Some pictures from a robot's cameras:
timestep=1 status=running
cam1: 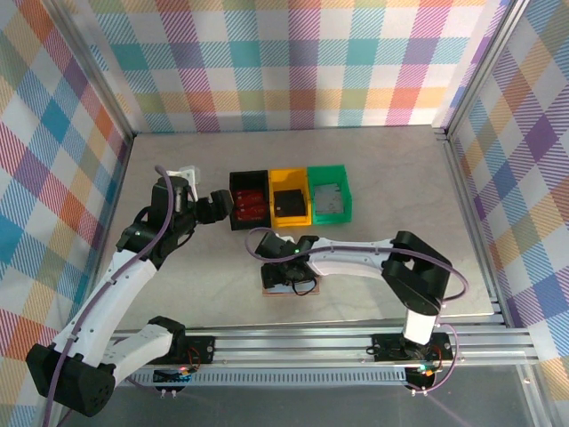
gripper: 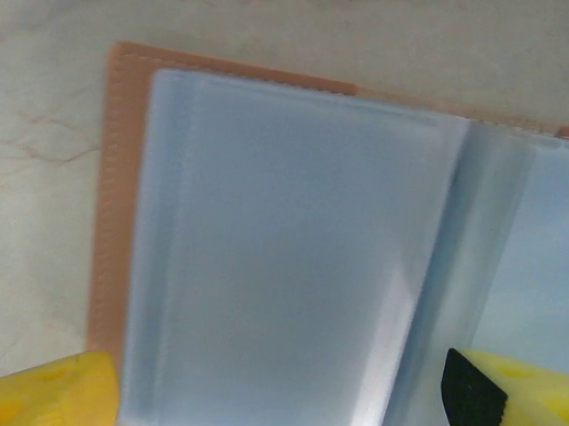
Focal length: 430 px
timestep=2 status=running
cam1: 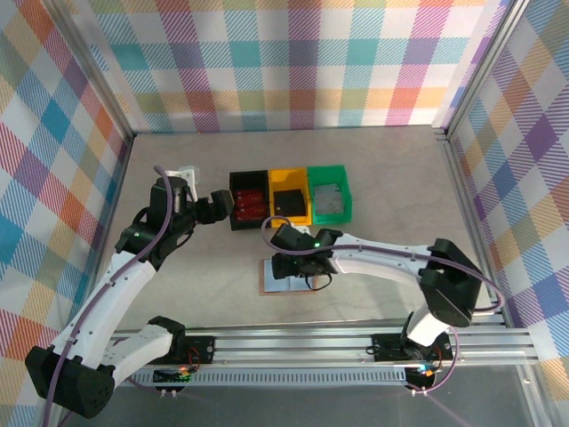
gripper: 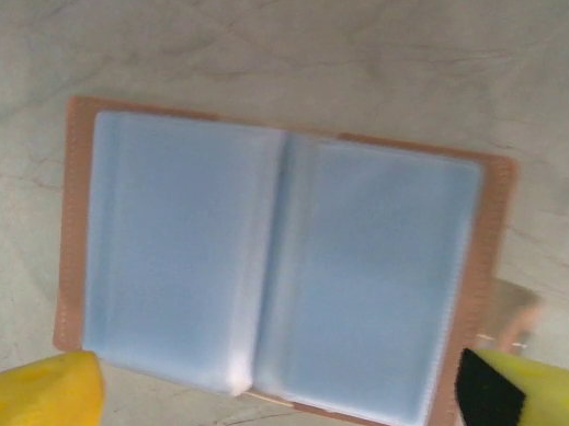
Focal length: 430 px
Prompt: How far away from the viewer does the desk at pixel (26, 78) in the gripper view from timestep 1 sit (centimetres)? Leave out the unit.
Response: 11.2

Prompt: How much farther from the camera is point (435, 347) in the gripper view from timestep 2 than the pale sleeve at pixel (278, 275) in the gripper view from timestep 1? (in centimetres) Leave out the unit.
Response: 4.8

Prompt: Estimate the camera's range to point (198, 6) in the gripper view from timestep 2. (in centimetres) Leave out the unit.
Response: 15.3

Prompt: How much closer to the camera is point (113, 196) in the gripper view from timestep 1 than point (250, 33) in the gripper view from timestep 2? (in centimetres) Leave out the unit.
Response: 3.7

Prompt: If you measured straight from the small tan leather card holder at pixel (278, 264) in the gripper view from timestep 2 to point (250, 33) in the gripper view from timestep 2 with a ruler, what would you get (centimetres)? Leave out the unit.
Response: 8.2

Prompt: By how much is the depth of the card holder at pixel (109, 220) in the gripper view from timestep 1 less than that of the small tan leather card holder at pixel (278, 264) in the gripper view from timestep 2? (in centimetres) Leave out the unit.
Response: 3.0

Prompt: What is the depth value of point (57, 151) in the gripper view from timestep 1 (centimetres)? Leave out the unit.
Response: 11.5

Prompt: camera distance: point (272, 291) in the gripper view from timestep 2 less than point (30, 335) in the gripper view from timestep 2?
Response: Yes

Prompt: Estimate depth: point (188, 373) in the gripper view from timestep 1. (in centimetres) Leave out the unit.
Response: 10.8

